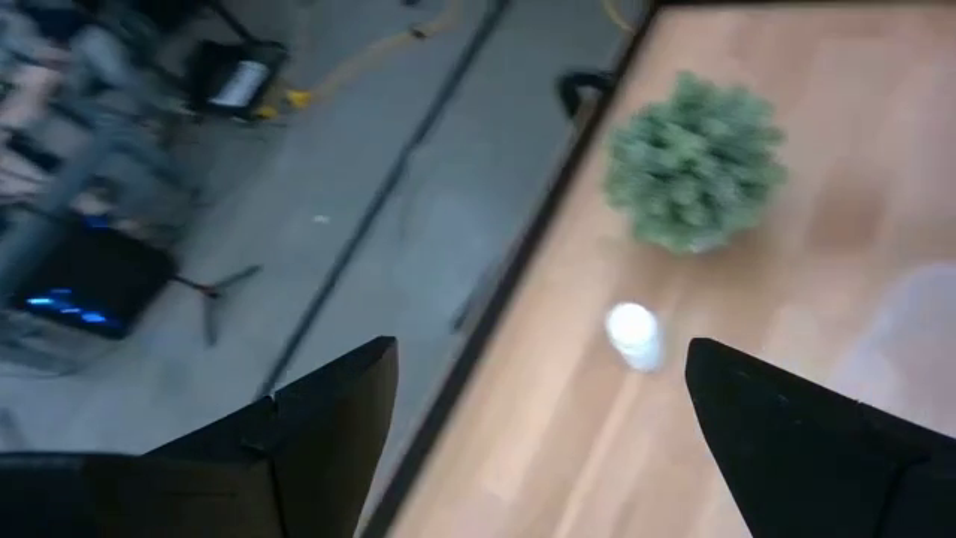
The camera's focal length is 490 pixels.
Input: Check whether the green plant sits less than 0.6 m away from the jaw tips. Return a boolean.
Output: true
